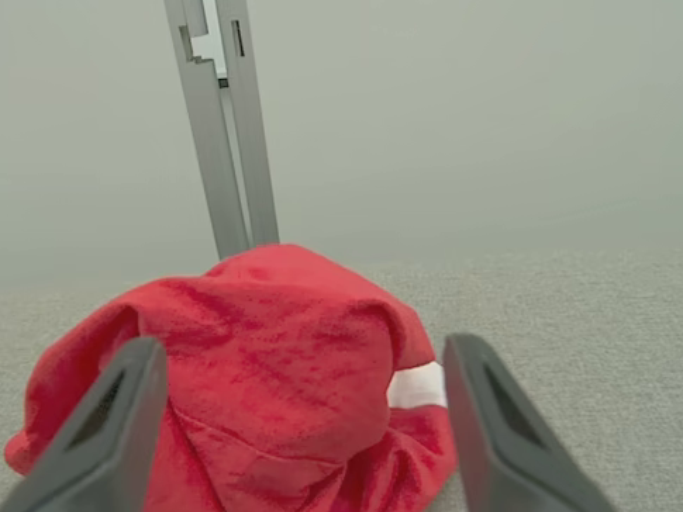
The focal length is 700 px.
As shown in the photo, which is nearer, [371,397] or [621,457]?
[371,397]

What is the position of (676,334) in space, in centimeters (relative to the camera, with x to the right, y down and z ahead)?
(16.9, 4.0, 36.6)

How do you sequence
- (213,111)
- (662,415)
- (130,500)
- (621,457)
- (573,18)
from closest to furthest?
(130,500) < (621,457) < (662,415) < (573,18) < (213,111)

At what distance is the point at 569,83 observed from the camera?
2.332 feet

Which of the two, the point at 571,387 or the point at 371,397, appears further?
the point at 571,387

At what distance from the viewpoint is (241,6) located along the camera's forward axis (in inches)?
27.50

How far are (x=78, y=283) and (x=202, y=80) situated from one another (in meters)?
0.31

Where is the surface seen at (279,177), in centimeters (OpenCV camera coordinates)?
(-6.8, -8.5, 77.1)

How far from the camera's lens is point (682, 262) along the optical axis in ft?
1.46

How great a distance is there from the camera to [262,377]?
22.1 centimetres

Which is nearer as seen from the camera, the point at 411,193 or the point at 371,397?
the point at 371,397

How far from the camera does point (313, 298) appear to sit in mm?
221

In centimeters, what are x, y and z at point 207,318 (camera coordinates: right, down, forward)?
(-4.3, 2.0, 22.1)

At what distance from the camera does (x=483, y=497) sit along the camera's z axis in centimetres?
8.7

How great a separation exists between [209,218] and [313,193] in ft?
0.41

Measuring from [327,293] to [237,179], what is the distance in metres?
0.57

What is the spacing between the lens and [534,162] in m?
0.75

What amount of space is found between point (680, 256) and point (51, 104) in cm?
62.7

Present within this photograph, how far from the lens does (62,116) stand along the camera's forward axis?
2.474 feet

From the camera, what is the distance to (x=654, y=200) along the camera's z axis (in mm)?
754

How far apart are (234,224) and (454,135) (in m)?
0.26

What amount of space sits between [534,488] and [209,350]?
15.7 cm

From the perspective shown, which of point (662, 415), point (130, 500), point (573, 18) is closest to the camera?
point (130, 500)
